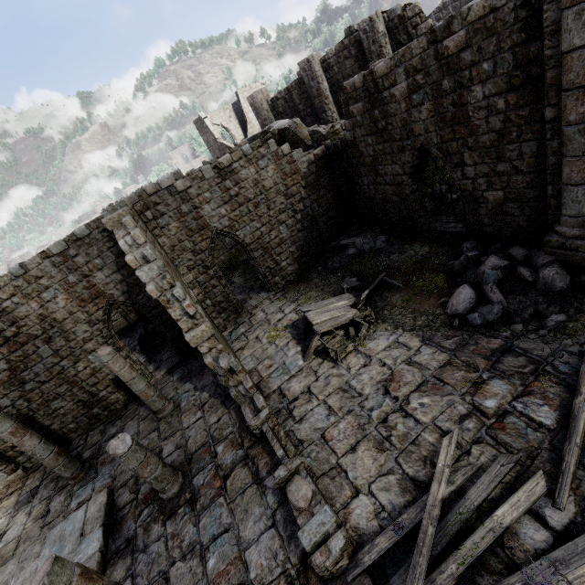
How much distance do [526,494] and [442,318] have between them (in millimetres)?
4731

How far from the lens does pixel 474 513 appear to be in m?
4.87

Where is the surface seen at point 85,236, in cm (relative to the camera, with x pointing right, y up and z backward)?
(-775, 211, -1095)

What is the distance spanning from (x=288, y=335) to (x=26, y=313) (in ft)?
32.2

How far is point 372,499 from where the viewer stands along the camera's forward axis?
5.81 meters

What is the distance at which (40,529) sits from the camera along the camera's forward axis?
9.19 meters

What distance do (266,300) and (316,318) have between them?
203 inches

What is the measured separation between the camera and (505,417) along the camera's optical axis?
19.5 ft

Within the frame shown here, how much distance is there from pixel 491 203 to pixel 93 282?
565 inches

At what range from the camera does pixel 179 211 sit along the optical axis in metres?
12.1

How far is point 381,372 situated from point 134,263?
7.43m

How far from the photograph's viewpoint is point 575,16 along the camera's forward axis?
5094 mm

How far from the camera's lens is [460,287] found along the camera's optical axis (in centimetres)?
874

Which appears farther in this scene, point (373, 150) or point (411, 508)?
point (373, 150)

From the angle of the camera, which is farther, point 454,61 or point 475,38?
point 454,61

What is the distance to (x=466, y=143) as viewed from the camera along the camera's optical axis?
28.0 ft

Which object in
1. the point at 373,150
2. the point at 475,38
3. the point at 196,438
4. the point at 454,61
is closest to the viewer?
the point at 475,38

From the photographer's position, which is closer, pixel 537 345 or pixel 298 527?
pixel 298 527

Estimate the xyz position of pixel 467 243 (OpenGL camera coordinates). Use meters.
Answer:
(5.95, 1.66, -9.95)

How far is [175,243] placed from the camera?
12336 millimetres

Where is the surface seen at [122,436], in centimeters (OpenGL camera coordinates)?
(-430, -365, -743)

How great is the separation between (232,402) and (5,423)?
6811 mm

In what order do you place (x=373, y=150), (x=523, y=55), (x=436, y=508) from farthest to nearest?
1. (x=373, y=150)
2. (x=523, y=55)
3. (x=436, y=508)
